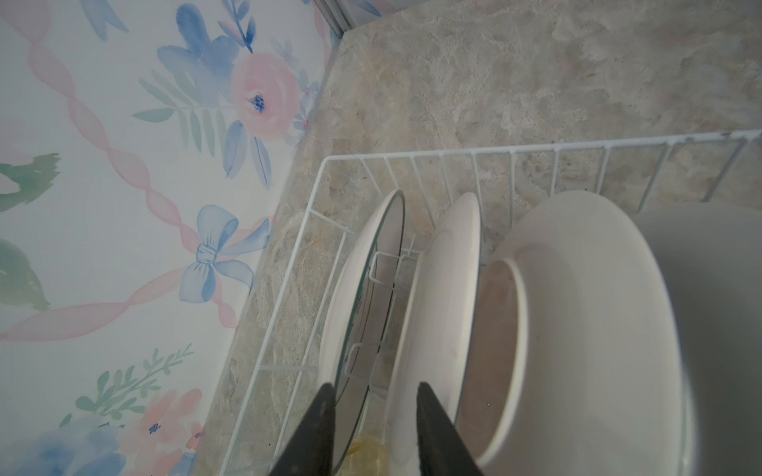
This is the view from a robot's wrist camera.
the plate located at (432, 349) along-axis distance ahead of gripper:
2.2 centimetres
L/R of the plate located at (432, 349) w.r.t. gripper:
right
